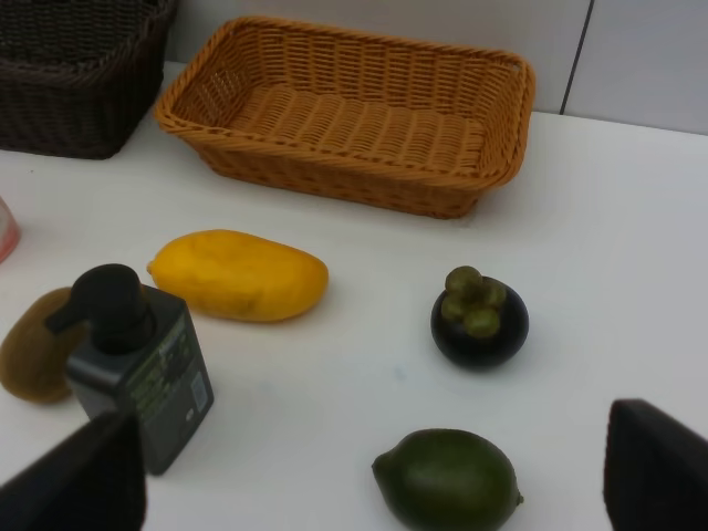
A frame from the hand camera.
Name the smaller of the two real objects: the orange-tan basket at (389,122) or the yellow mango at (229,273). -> the yellow mango
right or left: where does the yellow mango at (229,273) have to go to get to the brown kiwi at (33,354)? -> left
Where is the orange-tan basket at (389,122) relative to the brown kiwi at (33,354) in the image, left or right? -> right
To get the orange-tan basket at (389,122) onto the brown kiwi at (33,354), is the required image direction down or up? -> down
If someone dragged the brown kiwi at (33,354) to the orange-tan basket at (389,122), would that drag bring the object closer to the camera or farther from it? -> farther
